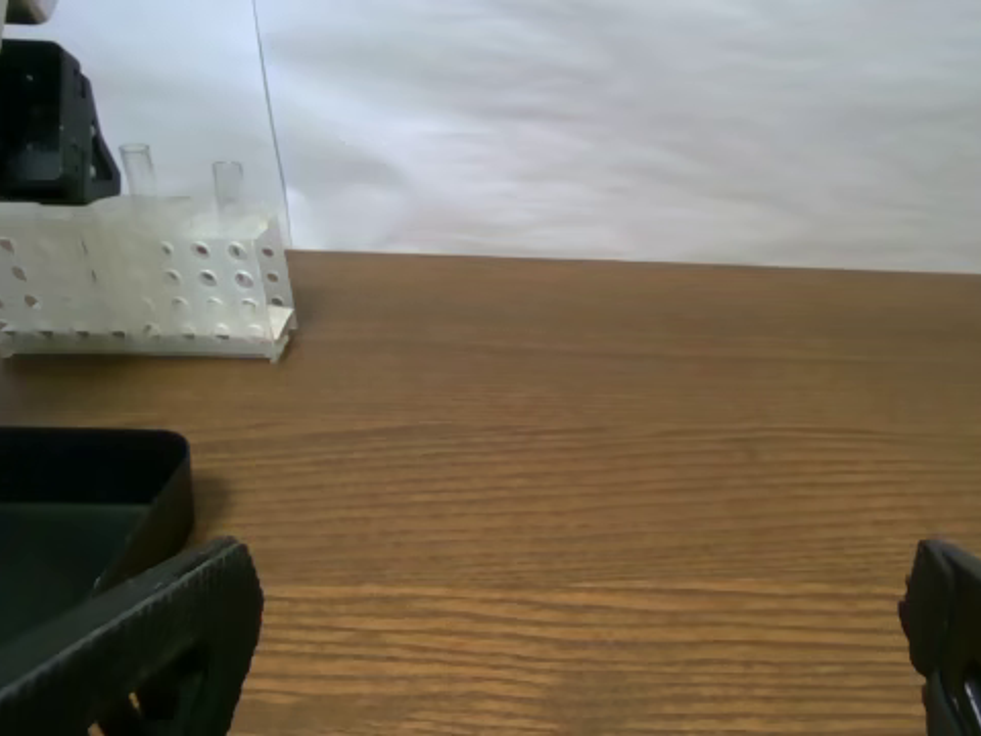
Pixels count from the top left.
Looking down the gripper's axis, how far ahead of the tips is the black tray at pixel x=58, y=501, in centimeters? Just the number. 15.1
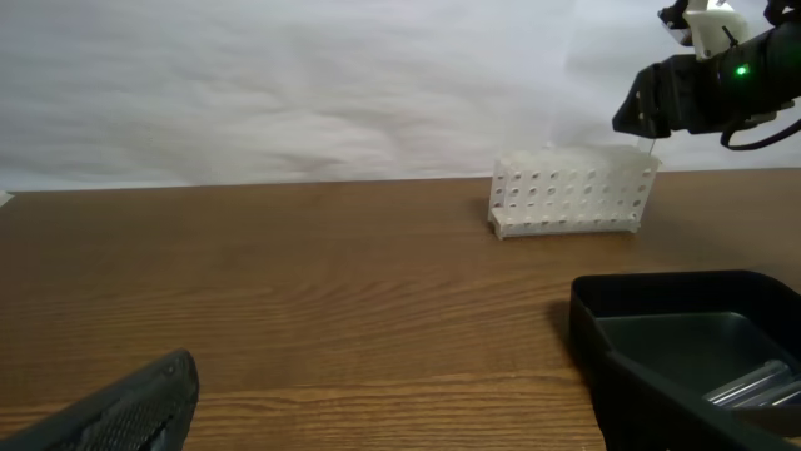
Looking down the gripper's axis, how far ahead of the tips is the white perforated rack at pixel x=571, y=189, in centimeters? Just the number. 36.8
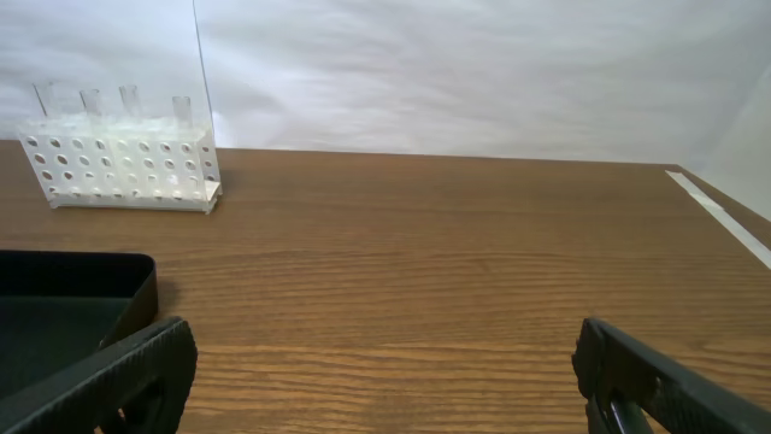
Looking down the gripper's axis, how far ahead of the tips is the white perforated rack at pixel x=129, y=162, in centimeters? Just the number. 30.0
